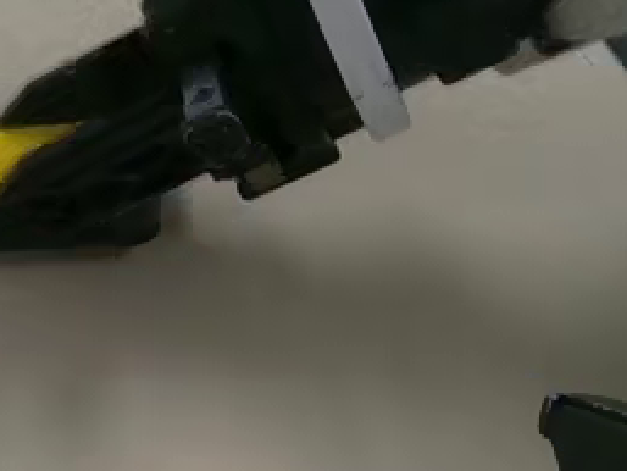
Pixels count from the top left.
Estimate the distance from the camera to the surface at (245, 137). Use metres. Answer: 0.24 m.
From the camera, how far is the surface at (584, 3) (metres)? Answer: 0.25 m.
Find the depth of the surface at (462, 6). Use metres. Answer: 0.24 m.
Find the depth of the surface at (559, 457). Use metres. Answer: 0.11 m.
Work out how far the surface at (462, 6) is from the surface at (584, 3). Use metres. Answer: 0.03 m.
